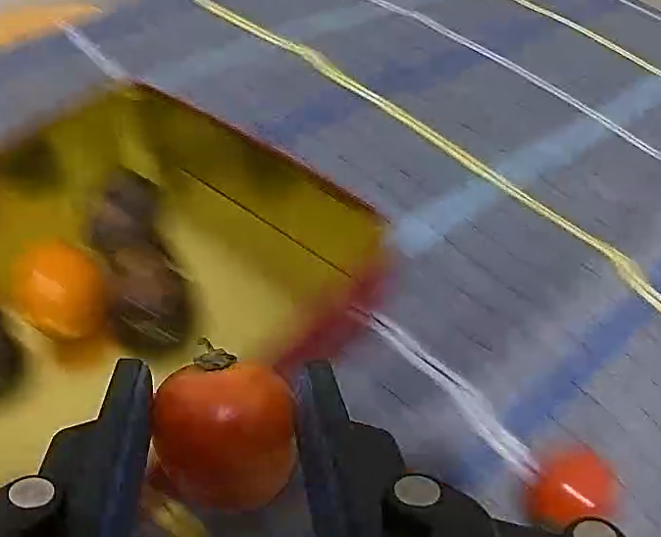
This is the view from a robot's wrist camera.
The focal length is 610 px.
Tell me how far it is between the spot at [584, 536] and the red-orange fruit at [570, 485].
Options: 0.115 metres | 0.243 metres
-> 0.115 metres
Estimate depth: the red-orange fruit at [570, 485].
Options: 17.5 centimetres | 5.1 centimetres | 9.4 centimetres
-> 17.5 centimetres
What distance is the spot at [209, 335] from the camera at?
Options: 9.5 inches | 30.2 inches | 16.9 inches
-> 9.5 inches
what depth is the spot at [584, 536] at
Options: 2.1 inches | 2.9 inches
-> 2.9 inches
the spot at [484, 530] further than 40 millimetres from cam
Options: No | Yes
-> Yes
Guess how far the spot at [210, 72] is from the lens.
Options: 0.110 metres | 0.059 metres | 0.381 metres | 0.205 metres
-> 0.381 metres
